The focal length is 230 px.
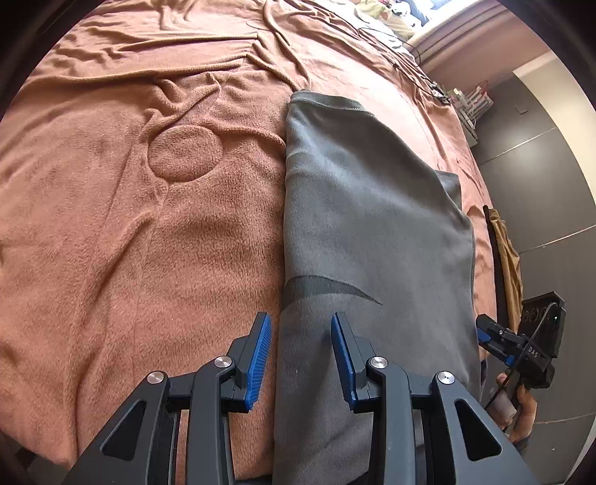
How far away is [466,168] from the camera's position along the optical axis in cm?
51.4

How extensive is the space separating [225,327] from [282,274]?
5.4cm

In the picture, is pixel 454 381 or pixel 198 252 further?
pixel 198 252

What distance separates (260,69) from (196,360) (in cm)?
30.8

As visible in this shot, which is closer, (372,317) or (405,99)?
(372,317)

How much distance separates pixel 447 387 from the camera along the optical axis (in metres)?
0.06

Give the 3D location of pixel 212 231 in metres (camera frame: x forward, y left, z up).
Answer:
(0.141, 0.057, 0.018)

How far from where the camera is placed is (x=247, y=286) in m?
0.14

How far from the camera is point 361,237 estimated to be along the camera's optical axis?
6.12 inches

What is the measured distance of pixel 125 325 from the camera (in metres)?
0.10

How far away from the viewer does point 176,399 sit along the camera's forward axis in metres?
0.06

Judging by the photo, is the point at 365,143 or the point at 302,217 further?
the point at 365,143

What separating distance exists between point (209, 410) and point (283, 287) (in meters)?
0.10

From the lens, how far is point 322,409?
110 mm

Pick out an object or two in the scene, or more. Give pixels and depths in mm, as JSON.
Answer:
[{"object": "grey fleece garment", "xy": [373, 231], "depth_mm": 161}, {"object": "rust-brown fleece blanket", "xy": [130, 223], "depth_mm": 113}]

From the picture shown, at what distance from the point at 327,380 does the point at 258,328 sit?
0.05 m

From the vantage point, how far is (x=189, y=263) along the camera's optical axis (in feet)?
0.43

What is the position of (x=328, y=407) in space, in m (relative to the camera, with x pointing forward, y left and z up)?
(0.111, -0.017, -0.084)
